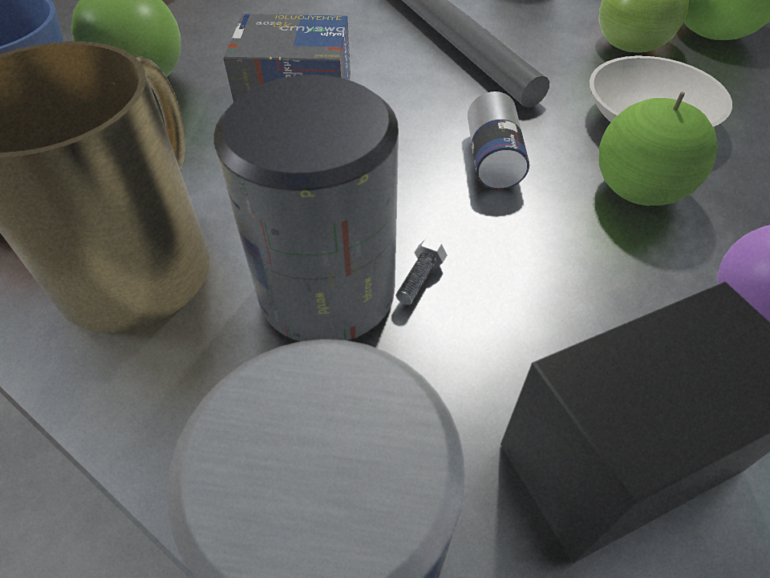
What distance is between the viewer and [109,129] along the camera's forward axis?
0.219m

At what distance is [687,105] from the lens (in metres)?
0.321

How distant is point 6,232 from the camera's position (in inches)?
9.56

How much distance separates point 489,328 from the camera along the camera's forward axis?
0.294m

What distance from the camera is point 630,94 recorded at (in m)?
0.423

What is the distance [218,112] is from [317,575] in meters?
0.376

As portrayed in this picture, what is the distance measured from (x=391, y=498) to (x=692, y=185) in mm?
286

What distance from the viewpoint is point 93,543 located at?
37.80 inches

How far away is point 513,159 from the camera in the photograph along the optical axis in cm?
34.3

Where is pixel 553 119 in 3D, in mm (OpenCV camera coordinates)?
(124, -124, 411)

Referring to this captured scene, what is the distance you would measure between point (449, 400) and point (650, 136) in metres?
0.186

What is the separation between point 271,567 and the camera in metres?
0.109

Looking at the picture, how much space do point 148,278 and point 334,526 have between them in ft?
0.652

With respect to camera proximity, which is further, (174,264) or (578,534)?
(174,264)

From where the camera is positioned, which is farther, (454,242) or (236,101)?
(454,242)

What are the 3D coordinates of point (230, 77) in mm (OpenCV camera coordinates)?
(-106, -144, 384)

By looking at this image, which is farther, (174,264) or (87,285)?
(174,264)

